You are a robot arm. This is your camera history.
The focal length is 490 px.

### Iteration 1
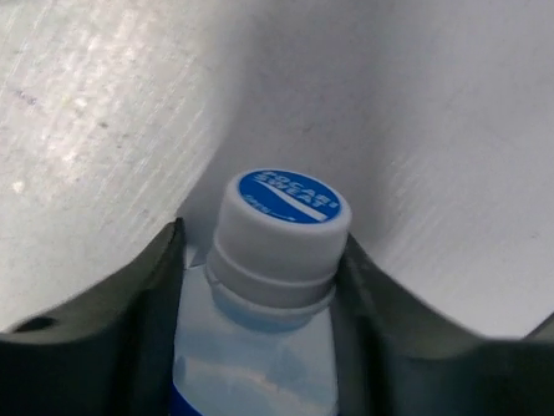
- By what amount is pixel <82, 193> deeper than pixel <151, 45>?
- Behind pixel <151, 45>, at a greater camera distance, sits pixel <82, 193>, by 2.1 cm.
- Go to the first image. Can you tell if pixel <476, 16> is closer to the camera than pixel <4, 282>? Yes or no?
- Yes.

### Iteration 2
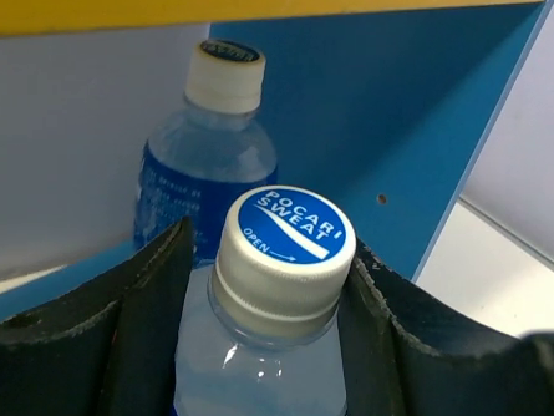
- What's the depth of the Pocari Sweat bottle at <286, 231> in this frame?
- The Pocari Sweat bottle at <286, 231> is at a depth of 10.9 cm.

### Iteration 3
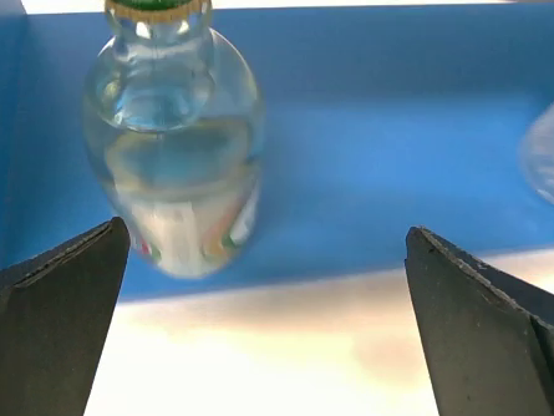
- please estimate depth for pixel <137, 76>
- Pixel <137, 76> appears at a camera distance of 14.9 cm.
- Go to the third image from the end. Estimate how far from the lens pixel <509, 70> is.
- The camera is separated from pixel <509, 70> by 12.9 cm.
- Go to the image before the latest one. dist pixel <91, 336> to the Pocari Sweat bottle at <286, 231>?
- The distance of pixel <91, 336> from the Pocari Sweat bottle at <286, 231> is about 4.9 cm.
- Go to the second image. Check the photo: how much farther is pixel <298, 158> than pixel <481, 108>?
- Taking pixel <481, 108> as the reference, pixel <298, 158> is farther away by 9.2 cm.
